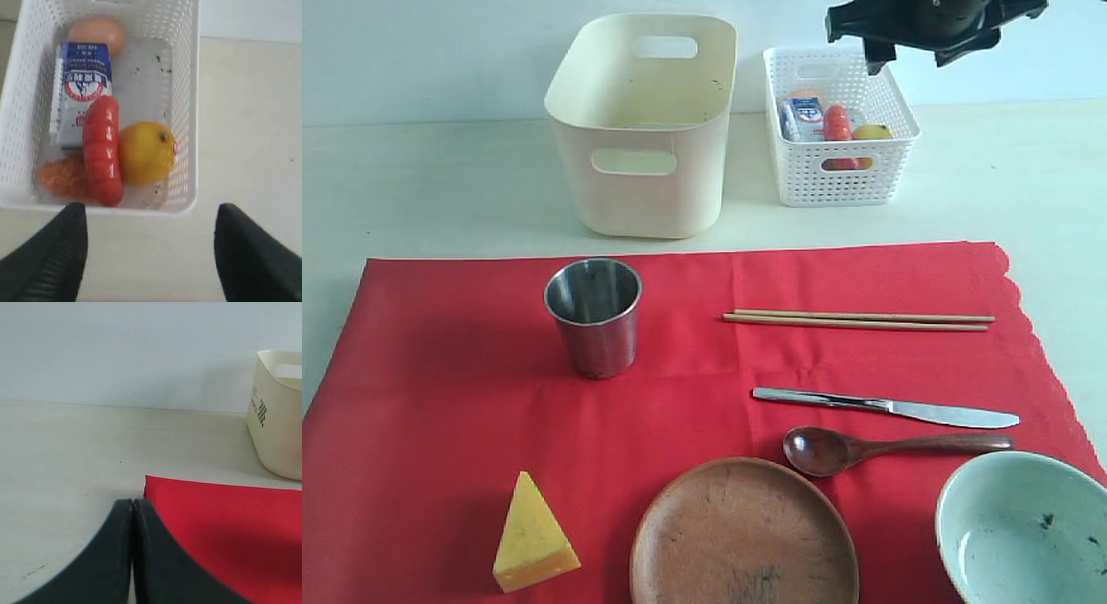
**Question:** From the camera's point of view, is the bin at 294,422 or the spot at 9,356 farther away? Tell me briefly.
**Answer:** The spot at 9,356, I'd say.

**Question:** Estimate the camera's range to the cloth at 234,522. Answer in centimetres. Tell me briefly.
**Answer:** About 38.7 cm from the camera.

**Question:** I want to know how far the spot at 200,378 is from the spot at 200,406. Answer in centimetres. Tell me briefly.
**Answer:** Around 6.3 cm.

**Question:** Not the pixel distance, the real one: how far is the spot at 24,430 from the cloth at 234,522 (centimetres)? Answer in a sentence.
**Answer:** I'd say 40.2 cm.

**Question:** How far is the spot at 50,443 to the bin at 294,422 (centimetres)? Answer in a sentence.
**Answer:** I'd say 38.5 cm.

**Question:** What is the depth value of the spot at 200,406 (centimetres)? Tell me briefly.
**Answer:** Around 68.4 cm.

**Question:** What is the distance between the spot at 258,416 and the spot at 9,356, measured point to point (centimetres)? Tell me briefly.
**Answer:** Best guess: 51.0 cm.

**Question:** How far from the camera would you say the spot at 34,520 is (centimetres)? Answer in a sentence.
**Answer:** The depth is 38.1 cm.

